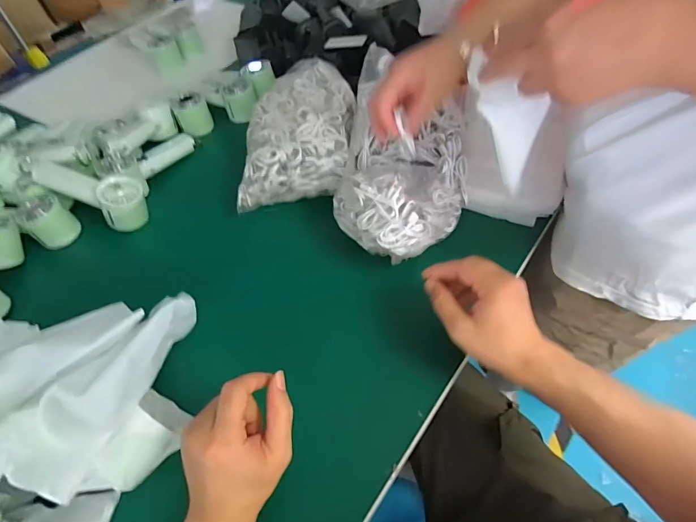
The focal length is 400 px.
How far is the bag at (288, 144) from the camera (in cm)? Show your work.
Edge pixels: (310, 58), (287, 202)
Physical span ≈ 24.4 cm
Span in the image = sqrt((310 - 287)^2 + (202 - 58)^2) = 146 px
Depth = focal length * physical span / span in the image = 400 * 24.4 / 146 = 66.8 cm
